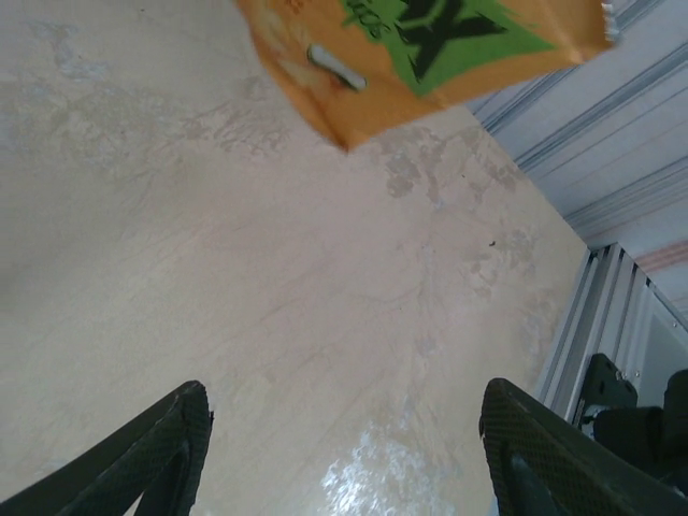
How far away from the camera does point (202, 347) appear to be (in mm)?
280

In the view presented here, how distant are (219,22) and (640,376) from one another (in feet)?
2.025

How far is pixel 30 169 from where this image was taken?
0.270m

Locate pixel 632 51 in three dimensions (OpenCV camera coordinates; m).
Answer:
(0.337, -0.235, 0.476)

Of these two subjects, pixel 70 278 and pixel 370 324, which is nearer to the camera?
pixel 70 278

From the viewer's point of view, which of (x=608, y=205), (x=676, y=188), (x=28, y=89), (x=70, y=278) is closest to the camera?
(x=70, y=278)

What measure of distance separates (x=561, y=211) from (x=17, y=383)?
0.667 meters

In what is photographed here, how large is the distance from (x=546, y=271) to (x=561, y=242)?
66mm

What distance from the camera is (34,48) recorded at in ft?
0.992

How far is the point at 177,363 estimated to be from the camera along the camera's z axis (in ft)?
0.882

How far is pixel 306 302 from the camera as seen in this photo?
33.1cm

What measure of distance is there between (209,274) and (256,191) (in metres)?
0.084

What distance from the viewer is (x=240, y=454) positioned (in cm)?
26.6

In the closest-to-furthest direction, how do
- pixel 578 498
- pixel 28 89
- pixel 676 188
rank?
pixel 578 498, pixel 28 89, pixel 676 188

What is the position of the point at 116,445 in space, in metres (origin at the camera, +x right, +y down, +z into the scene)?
(-0.036, 0.031, 0.068)

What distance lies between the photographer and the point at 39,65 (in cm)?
30.0

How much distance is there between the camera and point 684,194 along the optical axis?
529 mm

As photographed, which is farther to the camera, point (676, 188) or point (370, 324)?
point (676, 188)

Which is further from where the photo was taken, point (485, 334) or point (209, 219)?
point (485, 334)

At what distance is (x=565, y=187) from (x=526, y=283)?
0.729 ft

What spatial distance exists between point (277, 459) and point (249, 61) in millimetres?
346

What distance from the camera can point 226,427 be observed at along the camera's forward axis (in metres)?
0.268

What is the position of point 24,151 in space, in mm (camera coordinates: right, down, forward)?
(-208, -69, 273)
